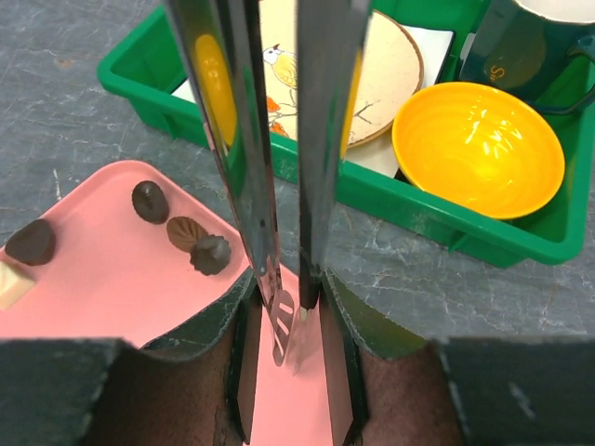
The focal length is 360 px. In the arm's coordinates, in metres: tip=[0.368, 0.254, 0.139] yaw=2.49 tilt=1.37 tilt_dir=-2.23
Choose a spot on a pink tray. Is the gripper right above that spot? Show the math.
Pink tray: at (116, 281)
Going straight down, the gripper lands at: (289, 336)
Gap right in the image ≈ -0.129 m
Gap up in the image ≈ 0.040 m
Image right, in the arm's axes = (cos(yaw), sin(yaw)) = (cos(2.49), sin(2.49)) = (-0.795, 0.606)
Image up, in the arm's axes = (-sin(yaw), cos(yaw)) = (-0.606, -0.795)
Move = gap right × image right + gap up × image up = -0.129 × (-0.795, 0.606) + 0.040 × (-0.606, -0.795) = (0.078, -0.110) m
Target = tip + move = (0.368, 0.254) + (0.078, -0.110) = (0.446, 0.144) m
Distance to move = √(0.078² + (-0.110)²) = 0.135 m
Lined up (within 0.02 m)? 0.135 ≥ 0.02, so no
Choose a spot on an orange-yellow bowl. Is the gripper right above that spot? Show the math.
Orange-yellow bowl: at (471, 144)
Going straight down, the gripper lands at: (289, 336)
Gap right in the image ≈ 0.148 m
Gap up in the image ≈ 0.142 m
Image right, in the arm's axes = (cos(yaw), sin(yaw)) = (cos(2.49), sin(2.49)) = (-0.795, 0.606)
Image up, in the arm's axes = (-sin(yaw), cos(yaw)) = (-0.606, -0.795)
Move = gap right × image right + gap up × image up = 0.148 × (-0.795, 0.606) + 0.142 × (-0.606, -0.795) = (-0.204, -0.023) m
Target = tip + move = (0.368, 0.254) + (-0.204, -0.023) = (0.164, 0.231) m
Distance to move = √((-0.204)² + (-0.023)²) = 0.205 m
Lined up (within 0.02 m)? 0.205 ≥ 0.02, so no
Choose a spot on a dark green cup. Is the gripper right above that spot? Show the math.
Dark green cup: at (527, 41)
Going straight down, the gripper lands at: (289, 336)
Gap right in the image ≈ 0.170 m
Gap up in the image ≈ 0.183 m
Image right, in the arm's axes = (cos(yaw), sin(yaw)) = (cos(2.49), sin(2.49)) = (-0.795, 0.606)
Image up, in the arm's axes = (-sin(yaw), cos(yaw)) = (-0.606, -0.795)
Move = gap right × image right + gap up × image up = 0.170 × (-0.795, 0.606) + 0.183 × (-0.606, -0.795) = (-0.246, -0.042) m
Target = tip + move = (0.368, 0.254) + (-0.246, -0.042) = (0.122, 0.212) m
Distance to move = √((-0.246)² + (-0.042)²) = 0.250 m
Lined up (within 0.02 m)? 0.250 ≥ 0.02, so no
